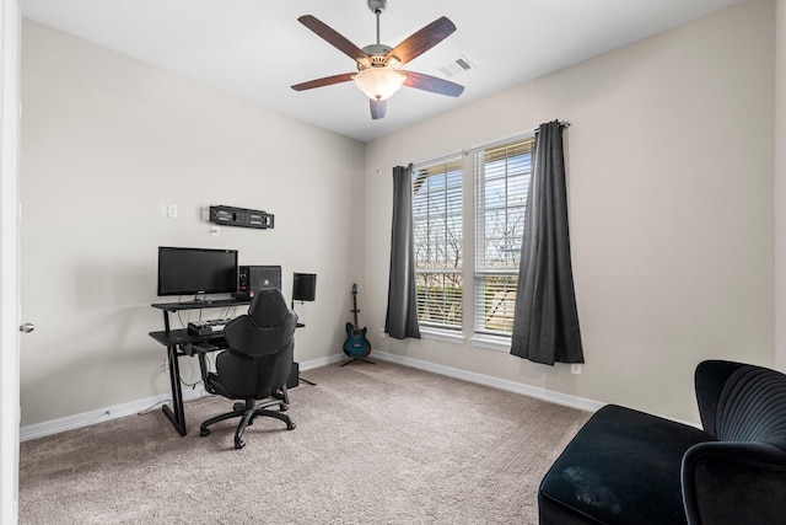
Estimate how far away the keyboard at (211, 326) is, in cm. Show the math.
Edge pixels: (187, 325), (231, 321)
Physical size ≈ 35.2 cm
Size in pixels = √((231 − 187)² + (325 − 321)²) = 44 px
Focal length ≈ 350 px
Depth = focal length × physical size ÷ size in pixels = 350 × 35.2 ÷ 44 = 280.0 cm
